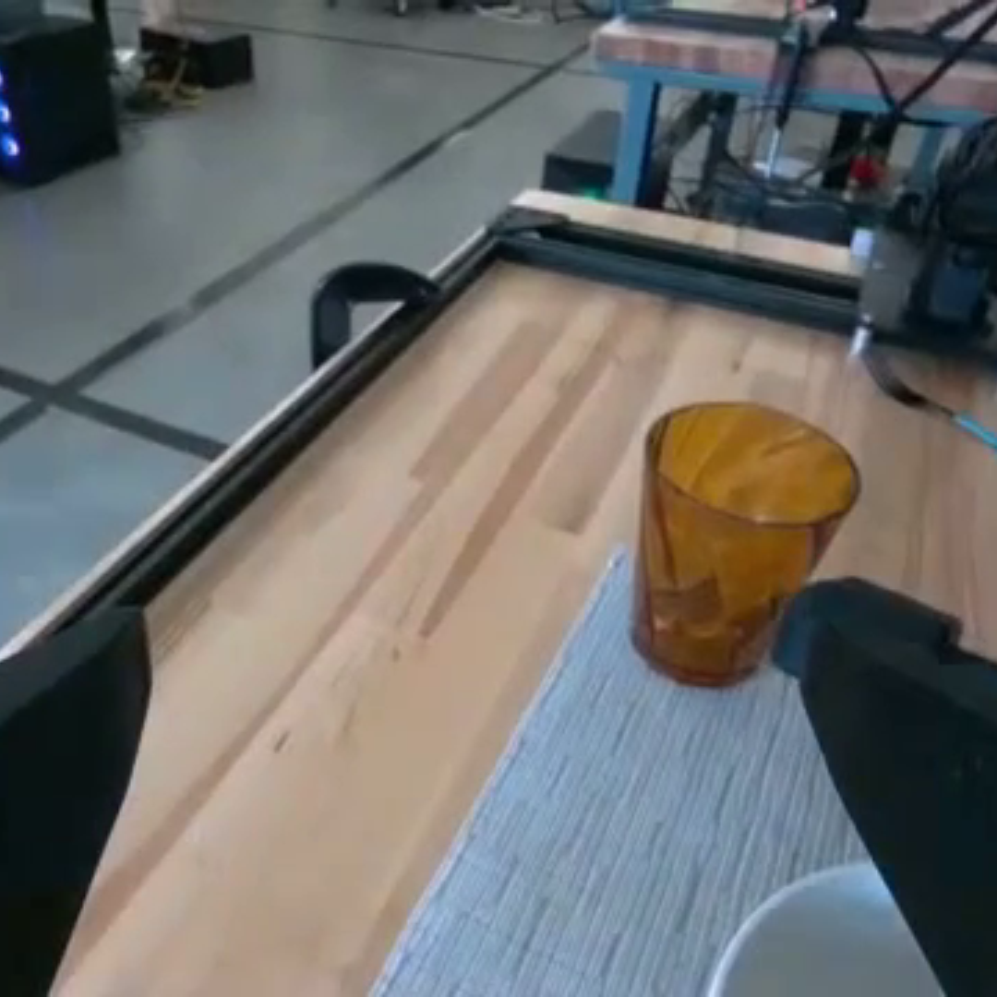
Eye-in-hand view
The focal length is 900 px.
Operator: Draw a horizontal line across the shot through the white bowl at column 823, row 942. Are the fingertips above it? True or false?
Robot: true
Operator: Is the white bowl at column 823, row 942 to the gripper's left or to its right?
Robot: right
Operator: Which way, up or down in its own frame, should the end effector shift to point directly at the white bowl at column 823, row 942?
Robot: down
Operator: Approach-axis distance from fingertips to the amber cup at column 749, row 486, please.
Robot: roughly 320 mm
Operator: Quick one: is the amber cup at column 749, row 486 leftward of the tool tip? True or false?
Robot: false
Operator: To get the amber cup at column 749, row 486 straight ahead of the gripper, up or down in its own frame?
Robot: down
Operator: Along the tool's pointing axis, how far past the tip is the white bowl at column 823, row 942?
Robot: roughly 134 mm
